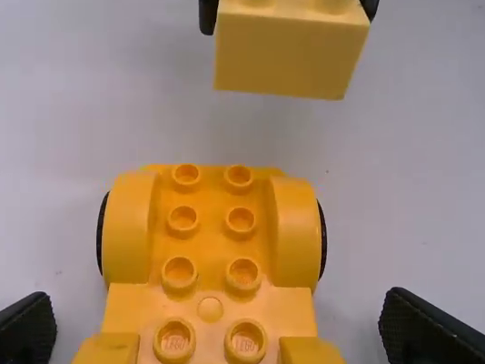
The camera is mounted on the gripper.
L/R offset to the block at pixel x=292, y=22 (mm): right by 16
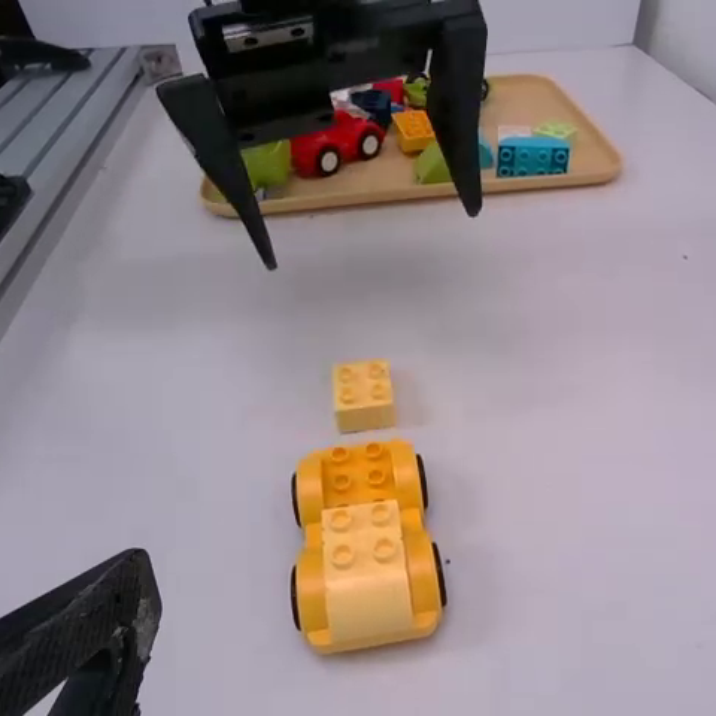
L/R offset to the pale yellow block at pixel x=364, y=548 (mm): left by 31
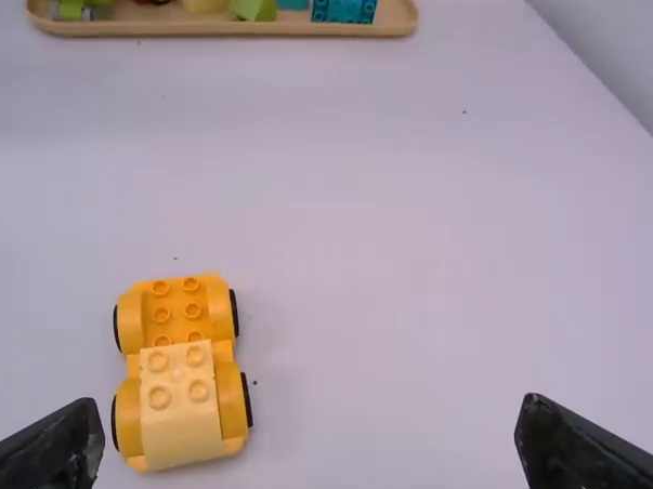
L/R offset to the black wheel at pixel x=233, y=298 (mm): left by 41
